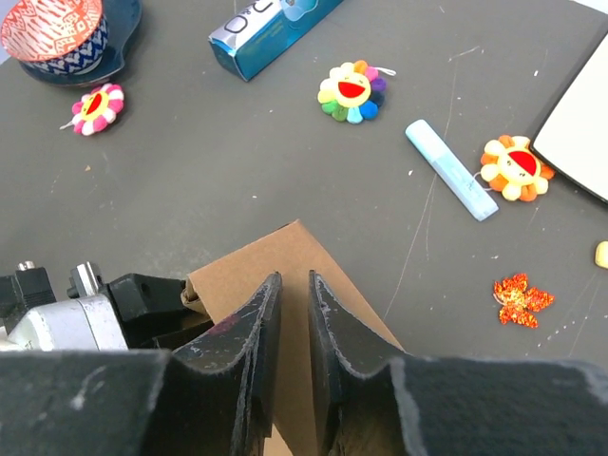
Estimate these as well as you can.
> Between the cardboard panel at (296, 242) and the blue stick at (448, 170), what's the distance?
24.6 cm
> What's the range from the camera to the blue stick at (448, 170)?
35.6 cm
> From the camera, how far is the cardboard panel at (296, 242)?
16.7 cm
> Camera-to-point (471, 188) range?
34.8 cm
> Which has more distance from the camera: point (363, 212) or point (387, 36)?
point (387, 36)
